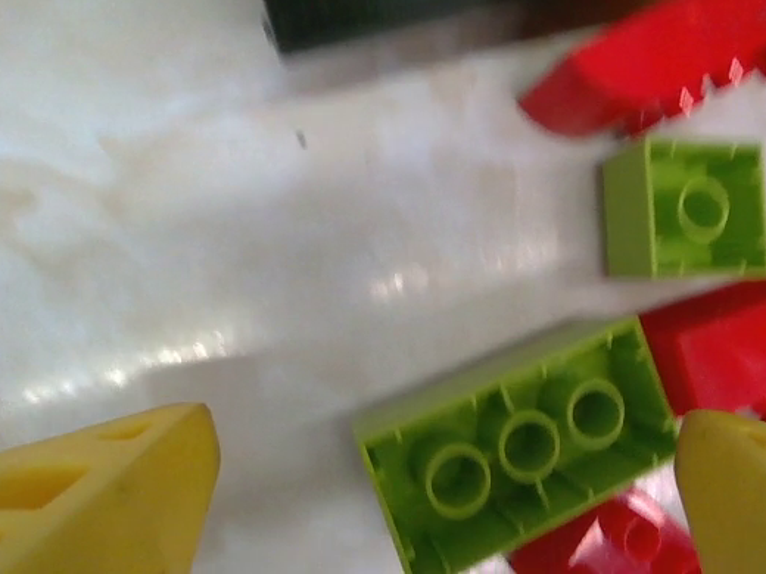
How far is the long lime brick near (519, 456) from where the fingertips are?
The fingertips are 1.4 in from the long lime brick near (519, 456).

